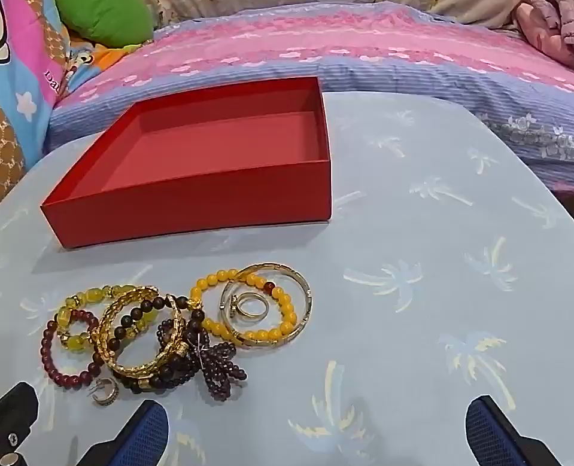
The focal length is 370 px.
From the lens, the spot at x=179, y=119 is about 46.6cm away.
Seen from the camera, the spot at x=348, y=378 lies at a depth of 18.0cm.
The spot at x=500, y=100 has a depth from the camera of 51.6cm.
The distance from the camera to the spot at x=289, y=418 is 16.7cm.
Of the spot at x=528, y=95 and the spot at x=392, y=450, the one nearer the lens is the spot at x=392, y=450.
